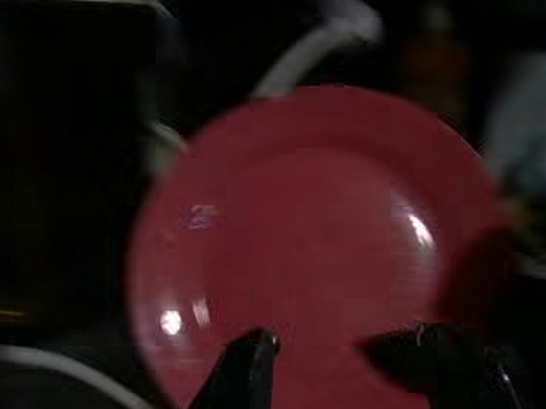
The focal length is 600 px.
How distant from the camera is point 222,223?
322 mm

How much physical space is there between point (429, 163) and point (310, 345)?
0.11 metres

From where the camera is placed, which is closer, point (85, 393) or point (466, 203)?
point (466, 203)

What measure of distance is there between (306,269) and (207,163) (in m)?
0.08

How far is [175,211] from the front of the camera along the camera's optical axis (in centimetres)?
32.3

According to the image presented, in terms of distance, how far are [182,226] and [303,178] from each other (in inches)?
2.77

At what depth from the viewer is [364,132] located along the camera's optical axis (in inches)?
12.90

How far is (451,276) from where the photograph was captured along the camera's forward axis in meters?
0.31

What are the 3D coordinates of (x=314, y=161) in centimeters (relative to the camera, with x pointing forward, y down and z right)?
(33.4, -2.3, 2.3)

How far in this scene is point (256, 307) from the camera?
30.2cm

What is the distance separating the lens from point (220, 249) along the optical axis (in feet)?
1.02

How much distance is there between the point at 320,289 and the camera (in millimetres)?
316

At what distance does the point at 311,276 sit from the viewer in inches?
12.53

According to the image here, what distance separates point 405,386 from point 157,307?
0.13m

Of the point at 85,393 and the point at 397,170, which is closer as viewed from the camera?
the point at 397,170

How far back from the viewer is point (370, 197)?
32.6cm

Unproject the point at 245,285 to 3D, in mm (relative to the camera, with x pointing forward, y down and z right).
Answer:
(305, 41, -13)

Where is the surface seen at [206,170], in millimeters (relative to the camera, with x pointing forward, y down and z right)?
(333, -18, -36)

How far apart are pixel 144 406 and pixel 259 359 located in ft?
1.18

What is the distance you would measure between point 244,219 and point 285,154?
0.141 ft
